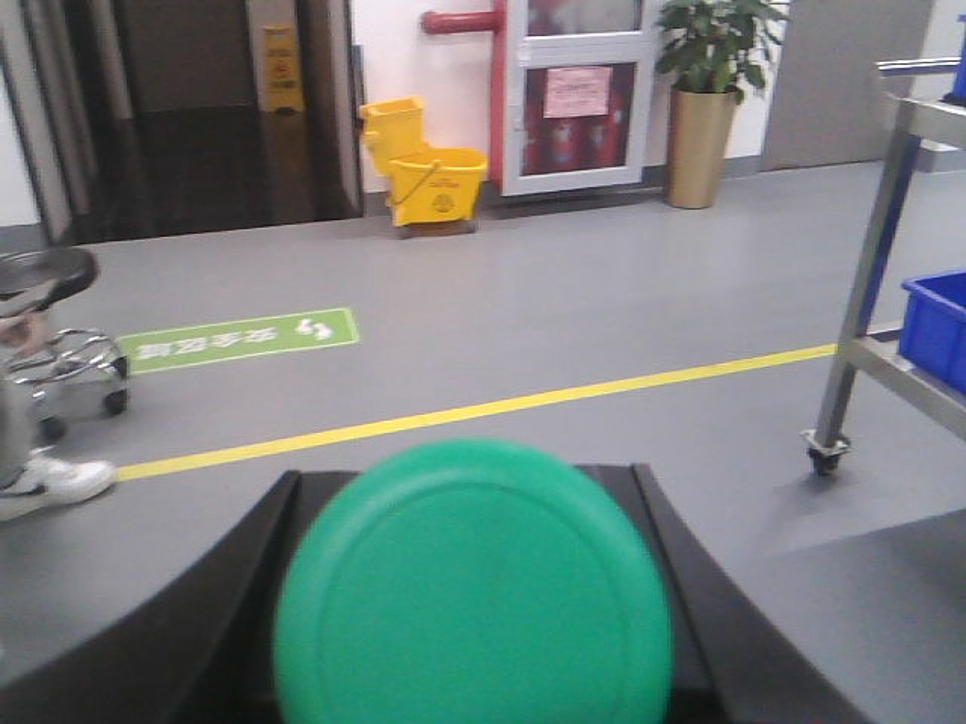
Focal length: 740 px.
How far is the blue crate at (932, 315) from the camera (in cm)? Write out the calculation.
Real size ≈ 18.8 cm
Endpoints: (932, 276), (932, 373)
Size in pixels = 373 - 276 = 97 px
Distance from the camera = focal length · real size / size in pixels = 740 · 18.8 / 97 = 143.4 cm
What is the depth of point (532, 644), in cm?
7.5
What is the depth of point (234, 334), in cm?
248.5
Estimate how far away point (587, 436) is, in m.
1.947
